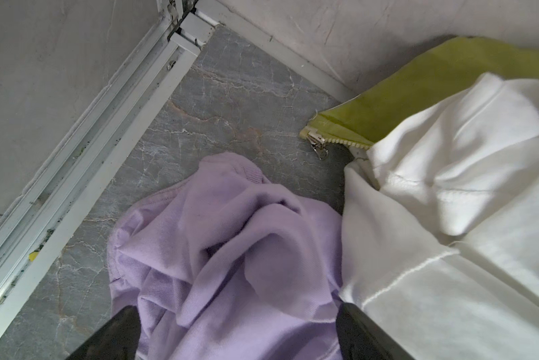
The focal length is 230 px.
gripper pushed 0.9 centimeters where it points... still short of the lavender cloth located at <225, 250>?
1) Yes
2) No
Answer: 1
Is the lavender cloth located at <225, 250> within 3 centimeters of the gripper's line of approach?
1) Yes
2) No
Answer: 1
